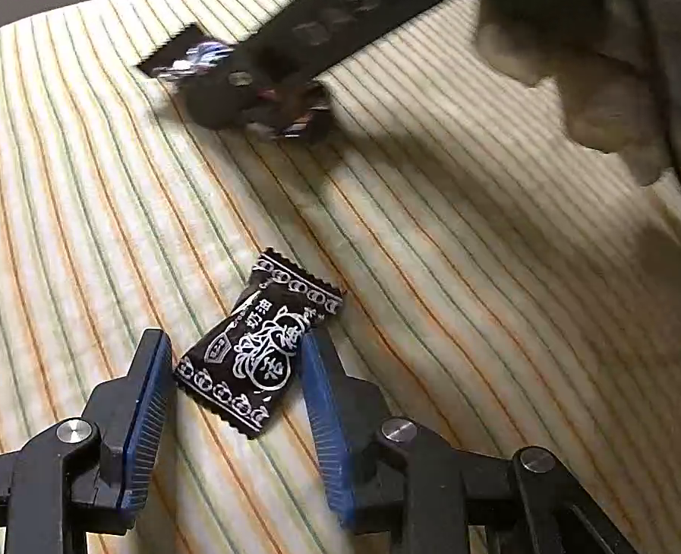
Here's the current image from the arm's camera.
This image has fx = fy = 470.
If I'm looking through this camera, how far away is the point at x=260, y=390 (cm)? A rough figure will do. Close to 12 centimetres.
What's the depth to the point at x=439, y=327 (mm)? It's 147 millimetres away.
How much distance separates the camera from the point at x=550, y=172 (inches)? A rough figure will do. It's roughly 8 inches from the lens.
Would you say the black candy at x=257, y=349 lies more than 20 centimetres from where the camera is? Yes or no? no
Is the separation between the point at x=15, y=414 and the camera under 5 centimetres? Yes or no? no
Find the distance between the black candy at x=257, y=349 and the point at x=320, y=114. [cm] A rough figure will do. Looks like 10 centimetres.
